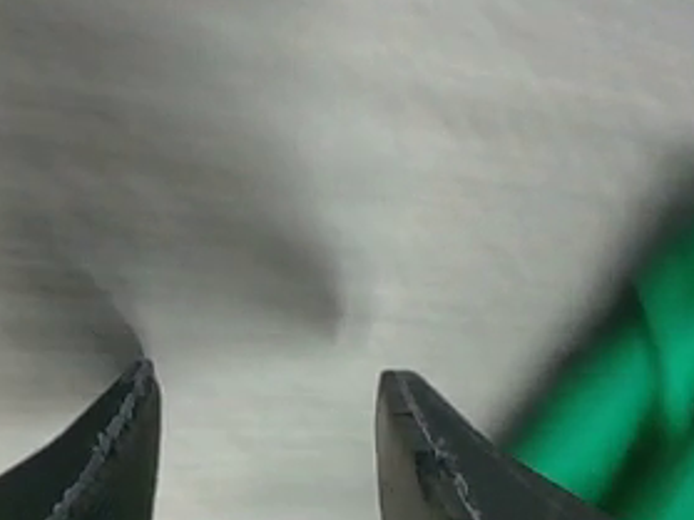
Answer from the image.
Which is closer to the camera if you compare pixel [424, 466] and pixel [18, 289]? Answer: pixel [424, 466]
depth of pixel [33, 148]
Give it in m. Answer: 0.127 m
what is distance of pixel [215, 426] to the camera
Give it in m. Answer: 0.161 m
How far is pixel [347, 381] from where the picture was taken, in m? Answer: 0.168 m
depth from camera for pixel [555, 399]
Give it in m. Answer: 0.190 m
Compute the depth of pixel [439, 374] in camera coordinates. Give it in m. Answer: 0.176 m
